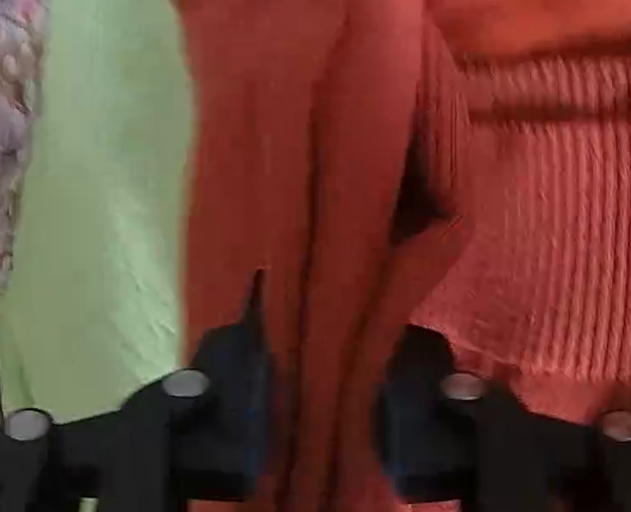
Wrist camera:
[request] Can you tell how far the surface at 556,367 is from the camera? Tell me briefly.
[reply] About 11.2 centimetres from the camera.
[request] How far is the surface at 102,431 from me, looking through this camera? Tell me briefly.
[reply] Roughly 7.5 centimetres from the viewpoint.
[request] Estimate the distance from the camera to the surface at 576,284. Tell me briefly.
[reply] 10.5 centimetres or so.
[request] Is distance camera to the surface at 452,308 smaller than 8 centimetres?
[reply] No.
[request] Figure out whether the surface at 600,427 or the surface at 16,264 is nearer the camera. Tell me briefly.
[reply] The surface at 600,427 is closer.
